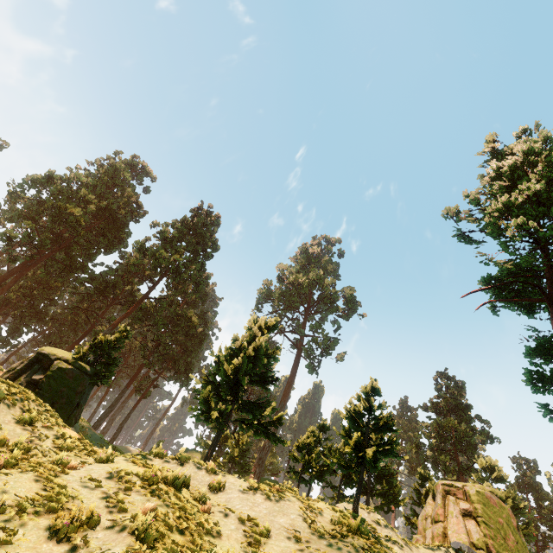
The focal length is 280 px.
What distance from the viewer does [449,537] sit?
49.4ft

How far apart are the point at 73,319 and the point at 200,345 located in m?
20.6

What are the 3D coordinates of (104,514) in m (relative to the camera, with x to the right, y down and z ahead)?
(-3.96, 5.47, 6.35)

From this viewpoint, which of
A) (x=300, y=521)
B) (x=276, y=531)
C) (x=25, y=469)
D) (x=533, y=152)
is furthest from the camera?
(x=533, y=152)

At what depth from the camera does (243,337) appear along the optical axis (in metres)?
18.2

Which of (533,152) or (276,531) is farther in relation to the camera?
(533,152)

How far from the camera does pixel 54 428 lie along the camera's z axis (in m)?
10.7

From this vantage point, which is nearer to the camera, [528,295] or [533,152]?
[533,152]

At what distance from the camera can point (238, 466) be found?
3425 cm

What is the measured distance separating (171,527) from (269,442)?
136ft

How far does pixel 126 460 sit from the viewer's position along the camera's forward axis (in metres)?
9.96

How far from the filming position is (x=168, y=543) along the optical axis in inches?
244

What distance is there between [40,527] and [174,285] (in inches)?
1390

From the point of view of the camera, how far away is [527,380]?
40.3ft

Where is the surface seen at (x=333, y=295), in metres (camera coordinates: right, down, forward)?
(10.77, 3.70, 52.59)

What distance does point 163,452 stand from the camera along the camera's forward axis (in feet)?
37.5

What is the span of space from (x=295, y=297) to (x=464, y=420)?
34158 mm

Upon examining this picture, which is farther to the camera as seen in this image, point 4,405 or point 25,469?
point 4,405

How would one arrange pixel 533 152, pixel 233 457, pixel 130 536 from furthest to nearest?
1. pixel 233 457
2. pixel 533 152
3. pixel 130 536

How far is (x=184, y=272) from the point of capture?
33.0 m

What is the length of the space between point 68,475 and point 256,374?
12.3m

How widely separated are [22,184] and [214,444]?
42085mm

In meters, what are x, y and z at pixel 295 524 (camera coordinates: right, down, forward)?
(0.63, 7.98, 8.91)
